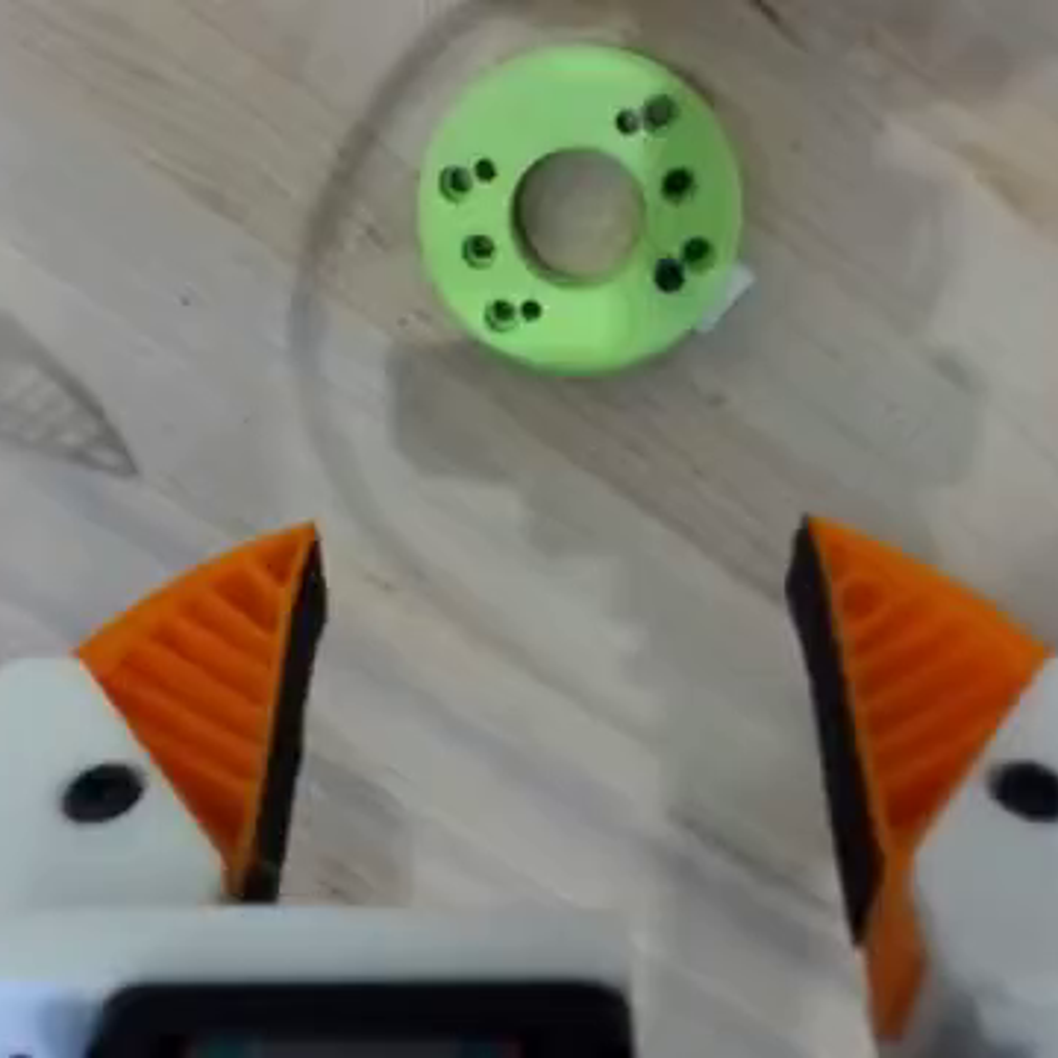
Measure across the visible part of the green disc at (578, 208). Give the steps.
True size ≈ 8.8 cm
Edges: (418, 208), (739, 208)
Size in the image = 739 − 418 = 321 px
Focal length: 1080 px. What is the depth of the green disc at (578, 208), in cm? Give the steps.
Depth = focal length × true size / size in the image = 1080 × 8.8 / 321 = 29.6 cm
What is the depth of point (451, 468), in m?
0.347
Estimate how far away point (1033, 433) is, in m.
0.333
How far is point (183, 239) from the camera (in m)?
0.323
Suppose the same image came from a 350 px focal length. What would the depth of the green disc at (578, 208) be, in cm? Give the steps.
Depth = focal length × true size / size in the image = 350 × 8.8 / 321 = 9.6 cm
